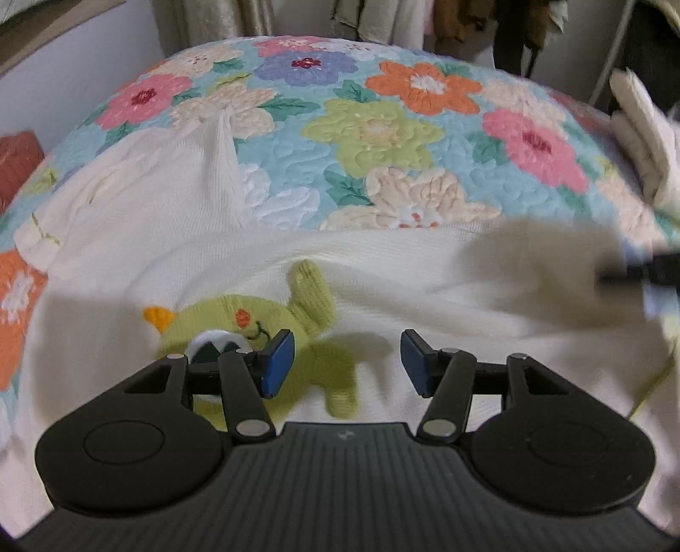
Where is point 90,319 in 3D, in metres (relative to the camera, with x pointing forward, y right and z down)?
(0.176, -0.185, 0.037)

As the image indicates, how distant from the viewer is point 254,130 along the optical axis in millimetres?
318

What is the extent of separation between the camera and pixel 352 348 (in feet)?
0.604

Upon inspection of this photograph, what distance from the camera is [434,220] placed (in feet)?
0.851

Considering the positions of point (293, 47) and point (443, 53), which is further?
point (443, 53)

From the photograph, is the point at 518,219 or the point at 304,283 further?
the point at 518,219

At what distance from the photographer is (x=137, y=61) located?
0.712 m

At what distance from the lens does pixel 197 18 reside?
25.42 inches

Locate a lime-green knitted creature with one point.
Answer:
(272, 322)

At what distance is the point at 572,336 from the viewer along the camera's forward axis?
185 mm

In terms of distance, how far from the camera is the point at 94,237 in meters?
0.209

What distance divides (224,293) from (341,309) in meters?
0.078

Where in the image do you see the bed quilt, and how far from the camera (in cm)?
(382,140), 31.5 cm

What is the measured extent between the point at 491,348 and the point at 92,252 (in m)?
0.309

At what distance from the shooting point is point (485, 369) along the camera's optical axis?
92 millimetres

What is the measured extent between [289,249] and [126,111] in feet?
1.277

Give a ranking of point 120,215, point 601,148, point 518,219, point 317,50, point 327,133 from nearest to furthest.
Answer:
point 120,215, point 518,219, point 327,133, point 601,148, point 317,50

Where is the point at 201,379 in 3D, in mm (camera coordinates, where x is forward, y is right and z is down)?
(89, -45, 35)

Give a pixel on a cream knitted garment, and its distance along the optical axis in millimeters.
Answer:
(179, 254), 215 millimeters

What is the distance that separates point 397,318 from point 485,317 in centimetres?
6.1
